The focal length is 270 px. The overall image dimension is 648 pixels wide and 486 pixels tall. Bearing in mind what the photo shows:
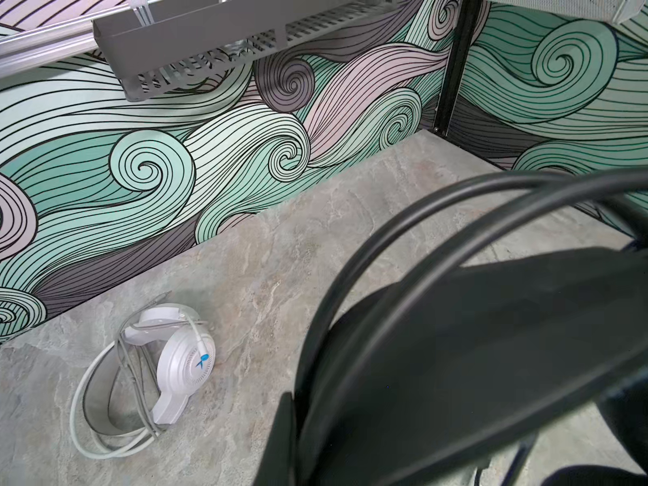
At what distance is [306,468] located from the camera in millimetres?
60

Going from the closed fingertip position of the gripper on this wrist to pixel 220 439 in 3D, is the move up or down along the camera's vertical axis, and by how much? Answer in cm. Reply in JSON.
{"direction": "down", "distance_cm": 21.3}

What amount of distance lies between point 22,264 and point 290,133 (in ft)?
1.899

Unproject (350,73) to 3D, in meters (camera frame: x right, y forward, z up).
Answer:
(0.056, 0.620, 0.349)

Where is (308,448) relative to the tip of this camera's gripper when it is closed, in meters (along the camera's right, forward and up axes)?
(0.006, -0.031, 0.009)

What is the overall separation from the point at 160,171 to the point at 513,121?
804 mm

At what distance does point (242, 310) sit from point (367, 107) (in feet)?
1.774

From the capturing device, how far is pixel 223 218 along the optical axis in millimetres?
645

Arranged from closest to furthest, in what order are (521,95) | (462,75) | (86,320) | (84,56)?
(84,56) → (86,320) → (521,95) → (462,75)

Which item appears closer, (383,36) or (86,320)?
(86,320)

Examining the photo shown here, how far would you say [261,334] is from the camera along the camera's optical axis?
0.471 m

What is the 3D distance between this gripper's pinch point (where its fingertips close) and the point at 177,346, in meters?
0.347

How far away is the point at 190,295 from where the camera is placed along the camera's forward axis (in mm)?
530

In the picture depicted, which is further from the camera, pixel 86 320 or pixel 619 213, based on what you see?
pixel 86 320

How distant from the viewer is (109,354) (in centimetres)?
42.1

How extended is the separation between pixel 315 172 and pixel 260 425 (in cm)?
54.4

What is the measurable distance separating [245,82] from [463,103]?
1.942 ft

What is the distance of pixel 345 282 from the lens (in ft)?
0.268

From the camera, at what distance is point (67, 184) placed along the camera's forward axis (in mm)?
436

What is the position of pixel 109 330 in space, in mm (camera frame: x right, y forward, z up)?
(-422, 495, -160)

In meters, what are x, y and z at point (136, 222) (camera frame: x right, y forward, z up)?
(-0.392, 0.536, 0.040)

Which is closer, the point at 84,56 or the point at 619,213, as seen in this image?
the point at 619,213

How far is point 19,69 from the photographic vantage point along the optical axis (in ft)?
1.027

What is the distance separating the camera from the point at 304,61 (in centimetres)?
54.8

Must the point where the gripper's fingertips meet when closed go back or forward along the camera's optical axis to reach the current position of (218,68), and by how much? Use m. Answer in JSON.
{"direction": "forward", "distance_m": 0.242}

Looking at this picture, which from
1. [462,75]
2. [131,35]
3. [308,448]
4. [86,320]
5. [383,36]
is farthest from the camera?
[462,75]

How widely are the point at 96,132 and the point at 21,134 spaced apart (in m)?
0.094
